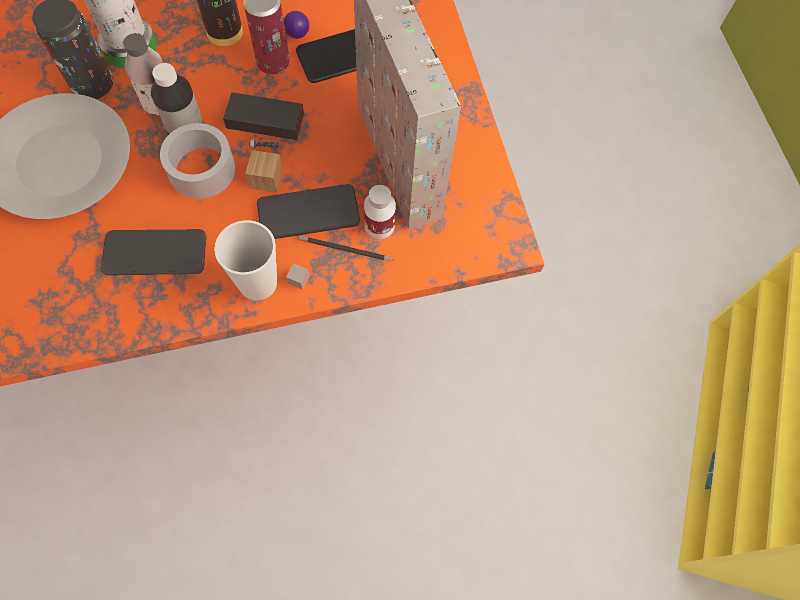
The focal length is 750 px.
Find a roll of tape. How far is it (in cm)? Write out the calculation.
Location: (191, 142)
Edge pixels: (185, 125), (209, 196)
Size in the image = sqrt((209 - 185)^2 + (196 - 125)^2) = 75 px
Real size ≈ 11.0 cm
Distance from the camera = focal length * real size / size in the image = 750 * 11.0 / 75 = 110.0 cm
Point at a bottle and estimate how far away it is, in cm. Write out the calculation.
Location: (174, 98)
Edge pixels: (161, 63), (183, 125)
Size in the image = sqrt((183 - 161)^2 + (125 - 63)^2) = 66 px
Real size ≈ 9.3 cm
Distance from the camera = focal length * real size / size in the image = 750 * 9.3 / 66 = 105.7 cm
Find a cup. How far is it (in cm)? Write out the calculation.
Location: (248, 255)
Edge pixels: (244, 221), (247, 297)
Size in the image = sqrt((247 - 244)^2 + (297 - 221)^2) = 76 px
Real size ≈ 10.6 cm
Distance from the camera = focal length * real size / size in the image = 750 * 10.6 / 76 = 104.6 cm
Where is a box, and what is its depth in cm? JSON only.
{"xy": [406, 105], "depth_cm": 88.1}
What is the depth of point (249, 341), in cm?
182.9
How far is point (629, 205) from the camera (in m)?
2.006
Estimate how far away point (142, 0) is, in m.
1.247
